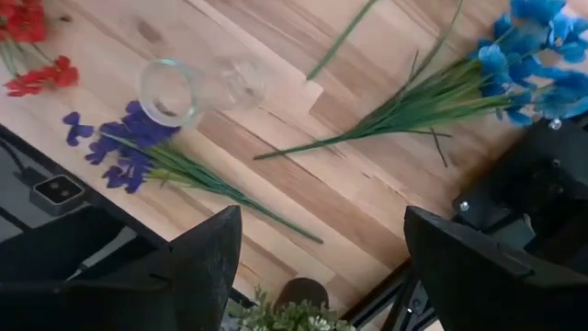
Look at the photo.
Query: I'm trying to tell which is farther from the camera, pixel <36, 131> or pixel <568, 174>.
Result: pixel <36, 131>
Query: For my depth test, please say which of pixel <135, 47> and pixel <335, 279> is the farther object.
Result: pixel <335, 279>
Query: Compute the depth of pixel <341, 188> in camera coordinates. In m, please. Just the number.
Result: 0.353
